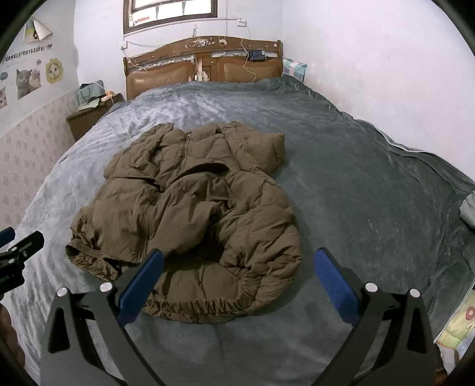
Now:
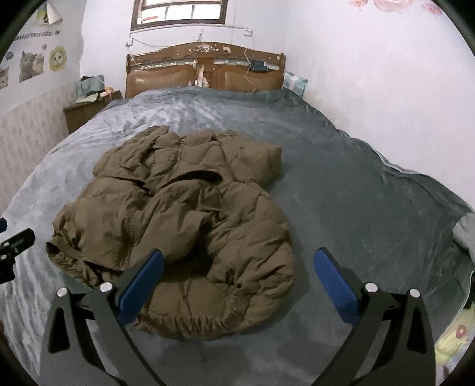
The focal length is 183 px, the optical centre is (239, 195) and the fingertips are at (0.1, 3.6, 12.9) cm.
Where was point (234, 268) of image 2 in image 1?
[243, 252]
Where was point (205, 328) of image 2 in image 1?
[219, 310]
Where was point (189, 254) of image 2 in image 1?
[201, 243]
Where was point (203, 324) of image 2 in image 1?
[217, 306]
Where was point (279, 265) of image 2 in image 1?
[285, 247]
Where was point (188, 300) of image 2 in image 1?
[202, 285]
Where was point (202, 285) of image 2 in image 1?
[215, 270]
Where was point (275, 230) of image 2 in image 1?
[281, 214]
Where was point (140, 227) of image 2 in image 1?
[154, 221]
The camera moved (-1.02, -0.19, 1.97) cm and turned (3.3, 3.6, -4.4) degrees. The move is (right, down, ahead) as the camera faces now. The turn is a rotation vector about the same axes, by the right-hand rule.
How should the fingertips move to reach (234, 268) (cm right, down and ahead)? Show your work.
In image 1: (243, 252)
Lens distortion: small
With the camera's turn undone = (243, 252) rotated by (-3.3, -3.6, 4.4) degrees = (227, 264)
Parallax in x = 227 - 234 = -7 px, too small to triangulate
Estimated depth ≈ 25.1 cm
Right of the camera ≈ -0.7 cm
Down from the camera ≈ 10.7 cm
From the fingertips = (right, down, depth) - fingertips = (-0.7, 10.7, 25.1) - (0.1, 3.6, 12.9) = (-0.8, 7.1, 12.2) cm
Between the fingers? no
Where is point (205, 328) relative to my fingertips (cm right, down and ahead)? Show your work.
In image 1: (219, 310)
Lens distortion: too large to triangulate
Estimated depth ≈ 19.0 cm
Right of the camera ≈ -4.4 cm
Down from the camera ≈ 17.5 cm
From the fingertips = (right, down, depth) - fingertips = (-4.4, 17.5, 19.0) - (0.1, 3.6, 12.9) = (-4.5, 13.9, 6.1) cm
Between the fingers? no
